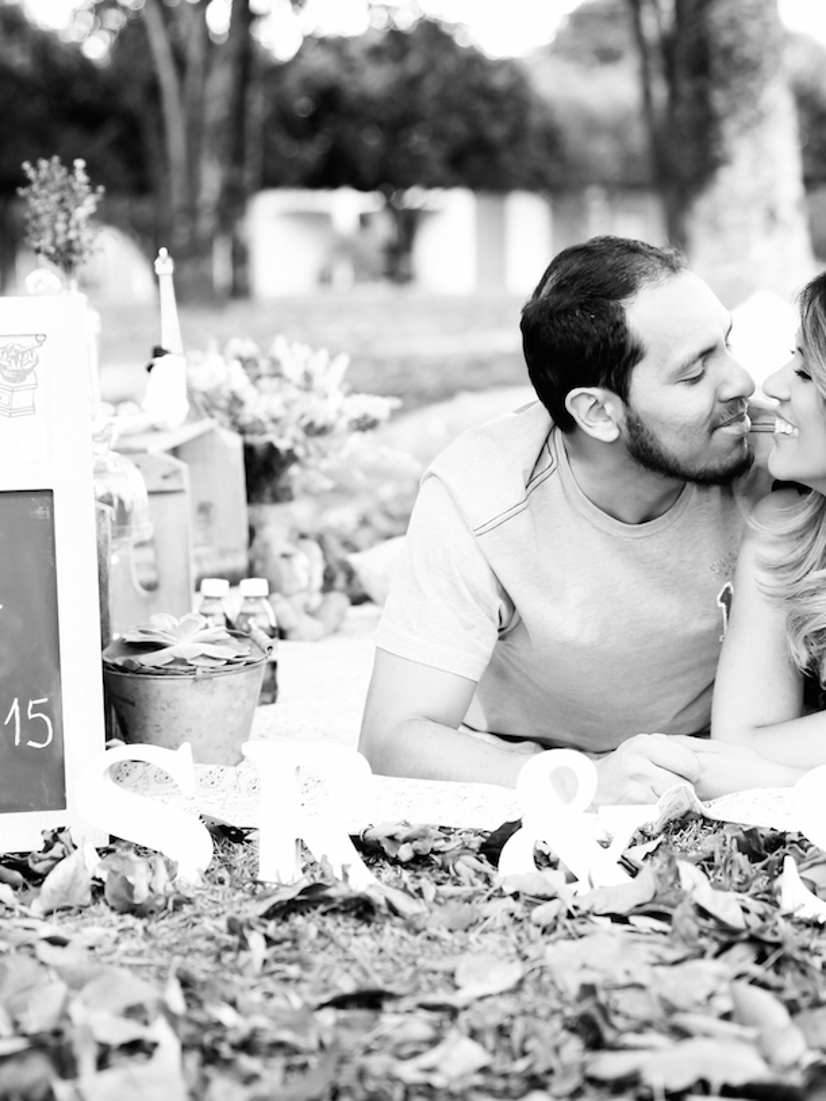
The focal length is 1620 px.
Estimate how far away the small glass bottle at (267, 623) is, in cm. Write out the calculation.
Edges: (245, 578), (275, 702)
True size ≈ 26.6 cm
Size in pixels = √((275 - 245)² + (702 - 578)²) = 128 px
Depth = focal length · true size / size in pixels = 1620 · 26.6 / 128 = 336.7 cm
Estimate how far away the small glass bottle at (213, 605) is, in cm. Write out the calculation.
Edges: (214, 578), (213, 625)
True size ≈ 9.5 cm
Size in pixels = √((214 - 213)² + (625 - 578)²) = 47 px
Depth = focal length · true size / size in pixels = 1620 · 9.5 / 47 = 327.4 cm
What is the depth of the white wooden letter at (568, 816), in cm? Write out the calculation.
Edges: (581, 753), (581, 889)
True size ≈ 19.5 cm
Size in pixels = 889 - 753 = 136 px
Depth = focal length · true size / size in pixels = 1620 · 19.5 / 136 = 232.3 cm
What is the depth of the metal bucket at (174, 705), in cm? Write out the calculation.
Edges: (104, 688), (261, 685)
True size ≈ 27.1 cm
Size in pixels = √((261 - 104)² + (688 - 685)²) = 157 px
Depth = focal length · true size / size in pixels = 1620 · 27.1 / 157 = 279.6 cm
